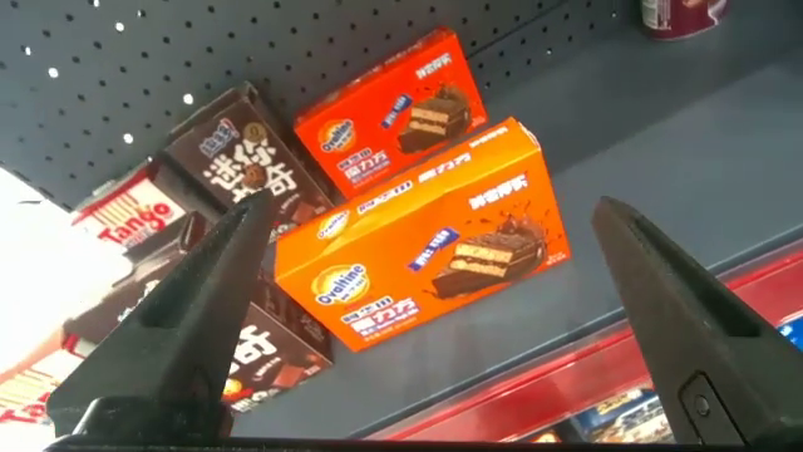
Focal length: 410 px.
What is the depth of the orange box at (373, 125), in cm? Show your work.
Actual size ≈ 17.1 cm
Opposite edges: (316, 159), (469, 70)
Apparent size = √((469 - 316)² + (159 - 70)²) = 177 px
Distance = focal length × actual size / apparent size = 410 × 17.1 / 177 = 39.6 cm
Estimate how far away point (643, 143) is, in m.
0.323
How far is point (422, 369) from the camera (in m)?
0.281
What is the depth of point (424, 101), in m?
0.398
